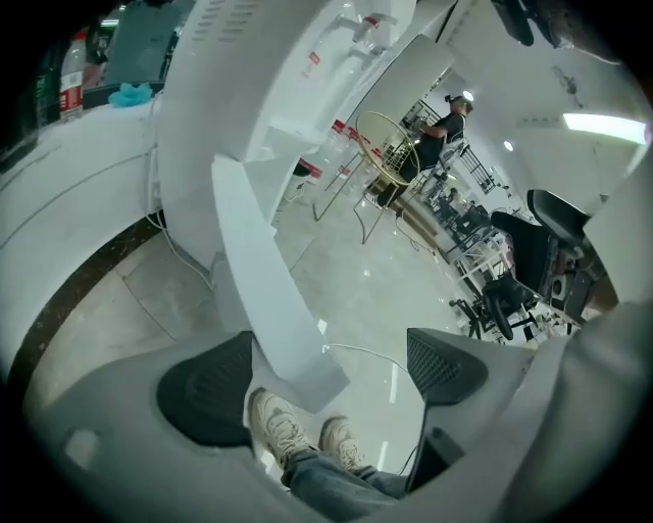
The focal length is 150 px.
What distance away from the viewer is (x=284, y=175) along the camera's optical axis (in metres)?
0.433

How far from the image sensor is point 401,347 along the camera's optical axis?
0.683 meters

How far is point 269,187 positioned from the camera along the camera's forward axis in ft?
1.519

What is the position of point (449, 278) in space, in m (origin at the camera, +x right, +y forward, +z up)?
(1.858, 2.026, -0.286)

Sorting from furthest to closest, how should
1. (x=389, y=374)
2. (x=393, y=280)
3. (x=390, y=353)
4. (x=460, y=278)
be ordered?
(x=460, y=278) > (x=393, y=280) > (x=390, y=353) > (x=389, y=374)

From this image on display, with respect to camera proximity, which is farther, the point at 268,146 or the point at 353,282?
the point at 353,282

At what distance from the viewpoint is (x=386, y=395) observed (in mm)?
481

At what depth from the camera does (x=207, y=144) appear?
16.5 centimetres

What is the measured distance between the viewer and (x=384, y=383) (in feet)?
1.682

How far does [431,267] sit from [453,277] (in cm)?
109.7

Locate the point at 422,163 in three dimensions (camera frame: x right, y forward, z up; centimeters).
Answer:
(103.7, 139.2, 106.4)

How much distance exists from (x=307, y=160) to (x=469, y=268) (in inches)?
164.30

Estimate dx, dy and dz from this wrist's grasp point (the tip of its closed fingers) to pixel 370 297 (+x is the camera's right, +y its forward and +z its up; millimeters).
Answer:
(210, 670, -145)

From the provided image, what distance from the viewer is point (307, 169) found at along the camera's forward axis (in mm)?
745

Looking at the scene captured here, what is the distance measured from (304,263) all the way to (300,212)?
1.165 feet

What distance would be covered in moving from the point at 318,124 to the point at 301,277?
521 mm

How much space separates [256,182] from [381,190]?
2.133 metres

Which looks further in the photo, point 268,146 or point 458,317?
point 458,317

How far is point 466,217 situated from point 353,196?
3708 millimetres

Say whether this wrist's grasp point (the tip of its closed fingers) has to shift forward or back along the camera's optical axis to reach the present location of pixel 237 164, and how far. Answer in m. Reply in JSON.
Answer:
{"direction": "forward", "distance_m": 0.063}

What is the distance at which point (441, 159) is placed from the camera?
1.292 meters

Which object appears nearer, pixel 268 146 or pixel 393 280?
pixel 268 146

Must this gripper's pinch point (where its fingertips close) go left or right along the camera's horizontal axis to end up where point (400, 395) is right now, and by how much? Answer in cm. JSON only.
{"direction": "right", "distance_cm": 30.3}

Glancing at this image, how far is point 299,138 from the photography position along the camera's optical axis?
216mm

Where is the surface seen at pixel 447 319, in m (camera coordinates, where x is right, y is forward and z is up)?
(1.115, 1.195, -0.561)

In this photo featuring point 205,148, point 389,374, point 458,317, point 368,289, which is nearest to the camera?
point 205,148

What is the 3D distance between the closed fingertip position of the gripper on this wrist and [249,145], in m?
0.238
